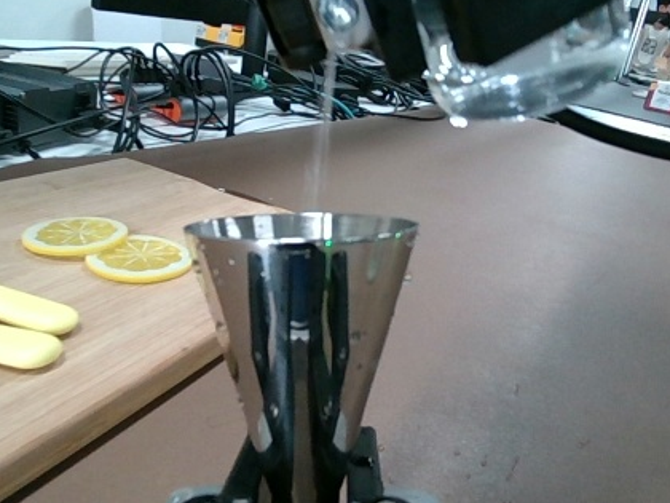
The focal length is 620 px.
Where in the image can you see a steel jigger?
(303,320)

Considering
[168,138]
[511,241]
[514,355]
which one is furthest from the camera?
[168,138]

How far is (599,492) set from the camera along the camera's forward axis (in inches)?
10.60

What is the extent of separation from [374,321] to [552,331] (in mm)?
327

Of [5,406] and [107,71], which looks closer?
[5,406]

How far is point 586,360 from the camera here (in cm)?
37.8

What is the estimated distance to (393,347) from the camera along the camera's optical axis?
1.165ft

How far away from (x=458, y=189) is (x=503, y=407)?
42.3 cm

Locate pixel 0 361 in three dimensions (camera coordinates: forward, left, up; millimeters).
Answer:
(251, 134, -44)

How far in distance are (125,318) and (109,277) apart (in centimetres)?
4.2

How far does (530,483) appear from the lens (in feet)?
0.88

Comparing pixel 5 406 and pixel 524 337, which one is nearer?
pixel 5 406

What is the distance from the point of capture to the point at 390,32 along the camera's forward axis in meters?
0.14

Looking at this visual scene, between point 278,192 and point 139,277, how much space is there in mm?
266

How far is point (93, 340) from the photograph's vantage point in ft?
0.92

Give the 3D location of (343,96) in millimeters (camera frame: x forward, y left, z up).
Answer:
(1120, -16, 283)

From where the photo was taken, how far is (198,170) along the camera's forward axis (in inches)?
23.95

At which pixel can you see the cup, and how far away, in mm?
(530, 82), 138 mm

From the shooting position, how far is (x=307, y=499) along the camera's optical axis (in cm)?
12.2
